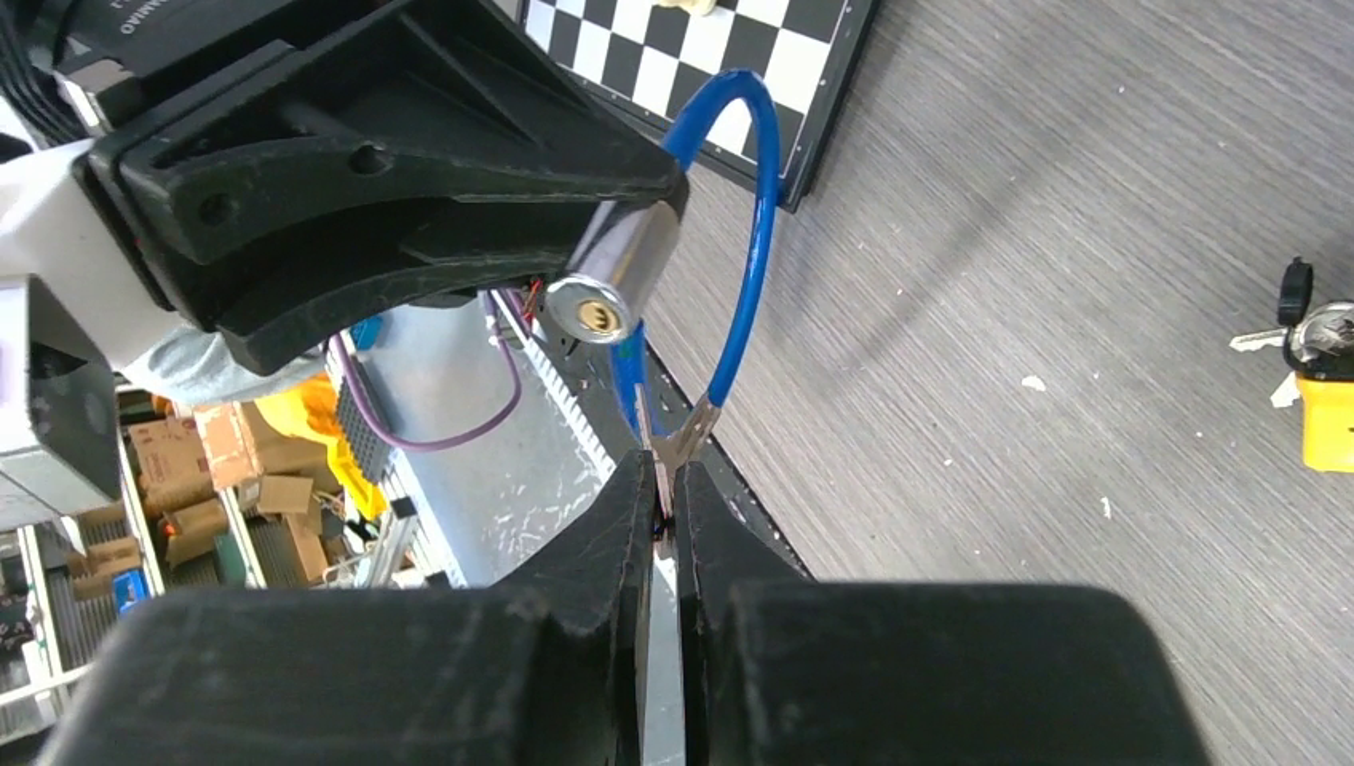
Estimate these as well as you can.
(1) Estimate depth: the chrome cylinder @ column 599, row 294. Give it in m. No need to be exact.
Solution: 0.18 m.
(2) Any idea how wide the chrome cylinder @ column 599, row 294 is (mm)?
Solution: Best guess: 23 mm.
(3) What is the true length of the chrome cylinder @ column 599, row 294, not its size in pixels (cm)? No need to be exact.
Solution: I'd say 4 cm.
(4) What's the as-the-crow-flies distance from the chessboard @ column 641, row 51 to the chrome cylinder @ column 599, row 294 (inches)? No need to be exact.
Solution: approx 13 in
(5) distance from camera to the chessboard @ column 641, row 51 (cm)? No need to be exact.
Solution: The camera is 45 cm from the chessboard @ column 641, row 51.
